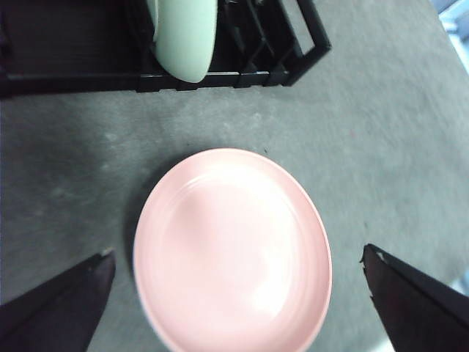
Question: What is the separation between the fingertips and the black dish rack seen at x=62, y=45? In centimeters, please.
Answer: My estimate: 29.2 centimeters.

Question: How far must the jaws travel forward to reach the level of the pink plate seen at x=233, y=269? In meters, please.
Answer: That'd be 0.163 meters.

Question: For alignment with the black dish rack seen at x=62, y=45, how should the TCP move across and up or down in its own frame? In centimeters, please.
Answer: It's 16.6 centimeters left and 7.6 centimeters up.

